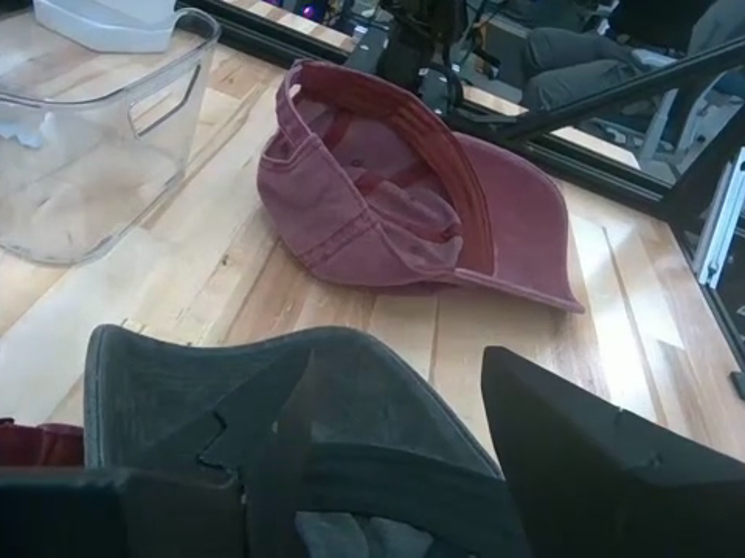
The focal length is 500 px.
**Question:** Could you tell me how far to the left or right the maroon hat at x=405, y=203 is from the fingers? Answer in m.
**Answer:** About 0.032 m to the right.

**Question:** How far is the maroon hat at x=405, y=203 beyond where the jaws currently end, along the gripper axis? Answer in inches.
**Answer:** 13.1 in ahead.

